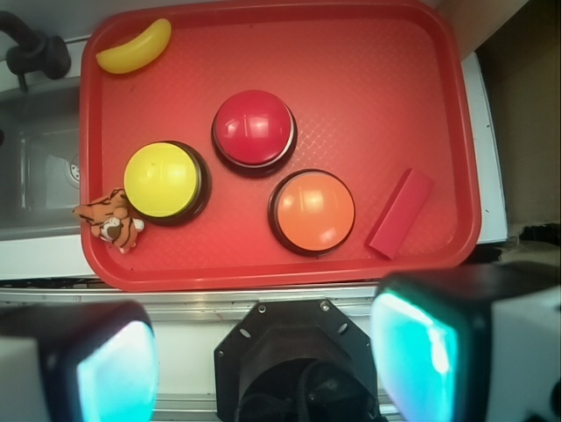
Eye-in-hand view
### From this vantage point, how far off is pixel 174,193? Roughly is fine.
Around 286 mm.

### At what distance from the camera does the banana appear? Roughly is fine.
Around 314 mm.

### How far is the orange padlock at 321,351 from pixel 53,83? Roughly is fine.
Not in the image.

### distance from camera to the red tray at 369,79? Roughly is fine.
Around 336 mm.

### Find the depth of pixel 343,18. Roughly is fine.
Around 334 mm.

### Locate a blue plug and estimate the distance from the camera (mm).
Blue plug not visible.

